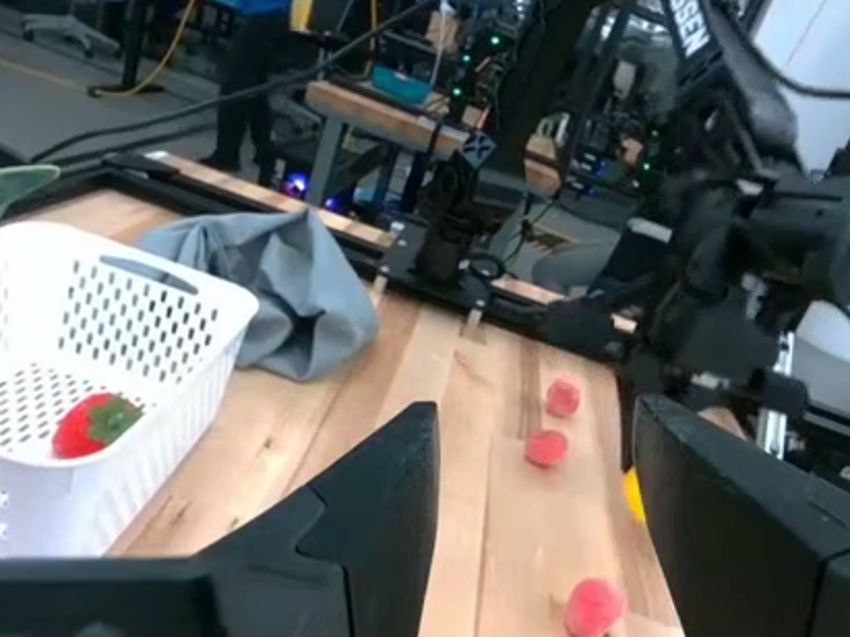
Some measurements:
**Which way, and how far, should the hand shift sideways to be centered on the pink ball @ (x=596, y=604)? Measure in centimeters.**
From here, 5.7 centimeters to the right.

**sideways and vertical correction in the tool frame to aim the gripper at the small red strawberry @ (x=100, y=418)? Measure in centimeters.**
Shift 20.1 centimeters to the left and 11.3 centimeters down.

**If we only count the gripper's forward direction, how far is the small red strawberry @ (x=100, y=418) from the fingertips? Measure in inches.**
Close to 8.0 inches.

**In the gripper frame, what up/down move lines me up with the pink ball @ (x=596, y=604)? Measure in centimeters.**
The TCP, moving up or down in the end effector's frame to center on the pink ball @ (x=596, y=604), needs to go 21.9 centimeters down.

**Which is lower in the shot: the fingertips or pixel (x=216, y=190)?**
In the shot, the fingertips appear lower than pixel (x=216, y=190).

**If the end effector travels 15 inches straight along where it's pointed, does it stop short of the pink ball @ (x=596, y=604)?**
nope

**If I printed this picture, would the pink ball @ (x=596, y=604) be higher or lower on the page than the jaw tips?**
In the picture, the pink ball @ (x=596, y=604) appears lower than the jaw tips.

